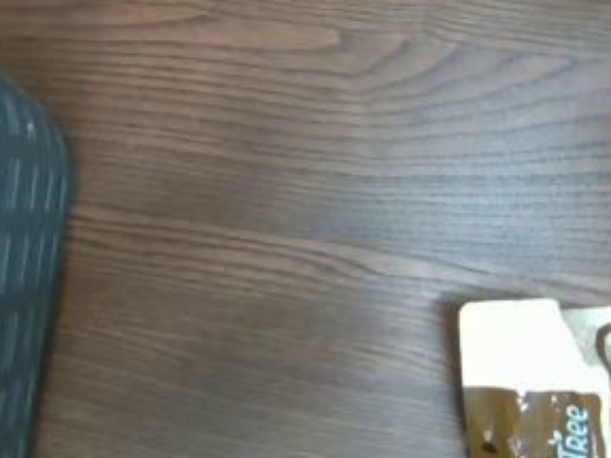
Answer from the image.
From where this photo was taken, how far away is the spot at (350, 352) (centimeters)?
Around 39.8 cm

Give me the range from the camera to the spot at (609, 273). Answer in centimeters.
Around 39.3 cm

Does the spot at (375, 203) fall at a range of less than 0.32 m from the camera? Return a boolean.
False

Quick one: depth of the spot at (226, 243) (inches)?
Around 15.8 in

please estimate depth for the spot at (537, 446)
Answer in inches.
Around 14.3 in

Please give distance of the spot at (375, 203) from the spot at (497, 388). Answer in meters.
Around 0.118 m

